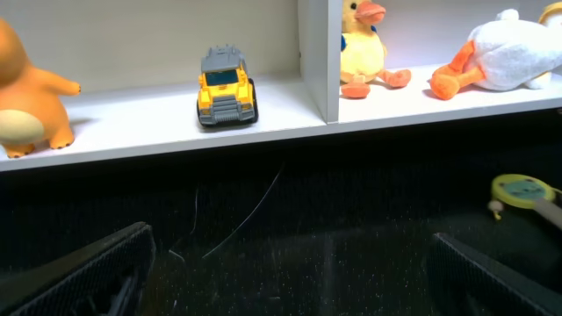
Prompt: With the gripper opened to 100 millimeters, will the yellow toy truck seen at x=226, y=104 fit between the fingers?
Response: Yep.

